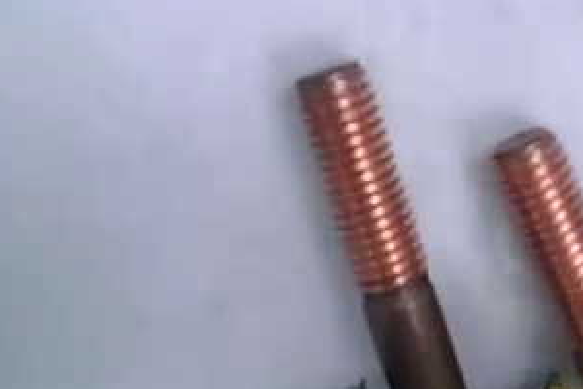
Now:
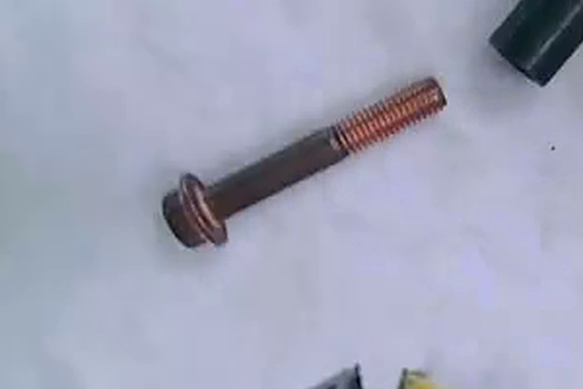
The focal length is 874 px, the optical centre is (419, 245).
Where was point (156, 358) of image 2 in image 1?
out of view
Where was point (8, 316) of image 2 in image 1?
out of view
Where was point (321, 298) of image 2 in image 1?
out of view
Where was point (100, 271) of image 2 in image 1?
out of view
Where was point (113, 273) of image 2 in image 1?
out of view
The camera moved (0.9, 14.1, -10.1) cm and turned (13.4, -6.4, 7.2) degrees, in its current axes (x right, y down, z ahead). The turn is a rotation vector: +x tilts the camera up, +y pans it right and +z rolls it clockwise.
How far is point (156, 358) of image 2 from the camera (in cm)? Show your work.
Same point in image 1: out of view, so can't triangulate
Depth by eye ≈ 25.3 cm
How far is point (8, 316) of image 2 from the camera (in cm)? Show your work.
Same point in image 1: out of view, so can't triangulate
Depth by eye ≈ 25.7 cm
